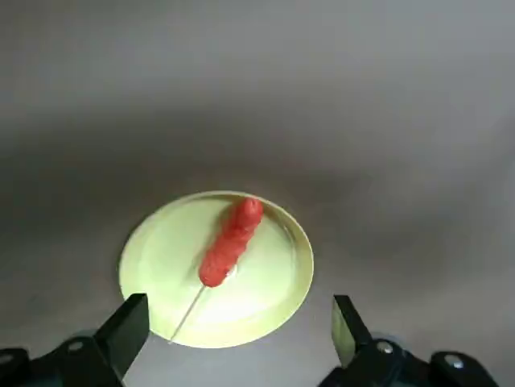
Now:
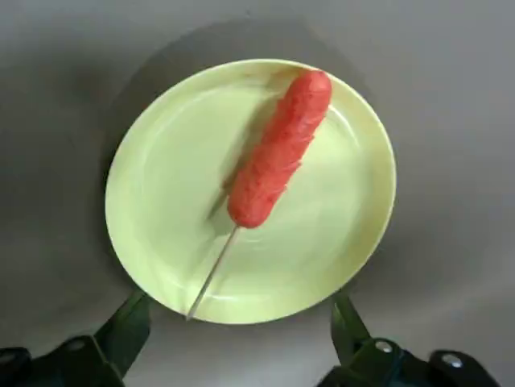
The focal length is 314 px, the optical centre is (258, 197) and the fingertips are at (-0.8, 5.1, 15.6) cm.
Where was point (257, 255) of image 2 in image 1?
[221, 300]
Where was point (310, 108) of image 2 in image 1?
[246, 222]
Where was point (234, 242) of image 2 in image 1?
[204, 293]
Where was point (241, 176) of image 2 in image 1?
[206, 257]
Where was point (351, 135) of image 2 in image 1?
[285, 229]
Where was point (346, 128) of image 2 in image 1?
[281, 224]
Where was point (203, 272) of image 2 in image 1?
[182, 313]
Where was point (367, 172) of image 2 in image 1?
[297, 251]
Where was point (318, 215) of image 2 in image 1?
[265, 275]
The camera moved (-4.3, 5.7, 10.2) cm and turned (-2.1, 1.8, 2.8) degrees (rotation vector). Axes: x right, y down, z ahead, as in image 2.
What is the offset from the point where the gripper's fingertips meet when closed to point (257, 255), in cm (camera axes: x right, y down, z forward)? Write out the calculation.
Match in image 1: (221, 300)
Lens distortion: small
Without the rotation = (221, 300) rotated by (2.1, -1.8, -2.8) degrees = (216, 290)
Shift in x = 216 - 257 = -41 px
Pixels from centre = 216 - 258 = -42 px
Depth = (focal length * move right - pixels from centre * move ahead) / shift = (314 * (-4.3) - (-42) * 10.2) / (-41) = (-1350.2 - (-428.4)) / (-41) = -921.8 / (-41) = 22.5 cm
Right of the camera = (x - centre x) * depth / focal length = (257 - 258) * 22.5 / 314 = -0.1 cm
Down from the camera = (y - centre y) * depth / focal length = (255 - 197) * 22.5 / 314 = 4.2 cm
Offset = (right, down, depth) - fingertips = (-0.1, 4.2, 22.5) - (-0.8, 5.1, 15.6) = (0.7, -0.9, 6.9) cm
Would the fingertips close on that exact spot? no
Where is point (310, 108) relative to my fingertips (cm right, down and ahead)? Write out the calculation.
Match in image 1: (246, 222)
Lens distortion: small
Without the rotation = (246, 222) rotated by (2.1, -1.8, -2.8) degrees = (237, 211)
Shift in y = 211 - 108 = 103 px
Pixels from centre = 211 - 197 = 14 px
Depth = (focal length * move down - pixels from centre * move ahead) / shift = (314 * 5.7 - 14 * 10.2) / 103 = (1789.8 - 142.8) / 103 = 1647 / 103 = 16.0 cm
Right of the camera = (x - centre x) * depth / focal length = (310 - 258) * 16.0 / 314 = 2.6 cm
Down from the camera = (y - centre y) * depth / focal length = (108 - 197) * 16.0 / 314 = -4.5 cm
Offset = (right, down, depth) - fingertips = (2.6, -4.5, 16.0) - (-0.8, 5.1, 15.6) = (3.4, -9.6, 0.4) cm
Would the fingertips close on that exact spot? no
